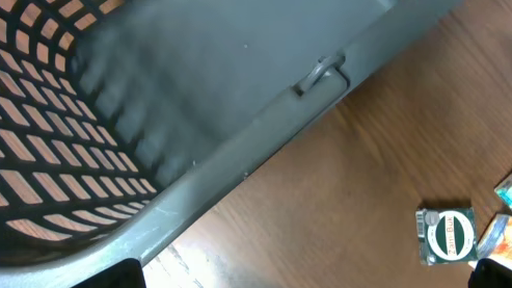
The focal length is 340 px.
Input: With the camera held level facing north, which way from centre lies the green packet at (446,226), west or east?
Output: East
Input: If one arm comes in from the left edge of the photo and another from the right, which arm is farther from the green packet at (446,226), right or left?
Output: Left
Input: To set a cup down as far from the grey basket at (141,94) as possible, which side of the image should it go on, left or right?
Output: Right
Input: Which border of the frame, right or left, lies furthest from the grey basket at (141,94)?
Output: Right
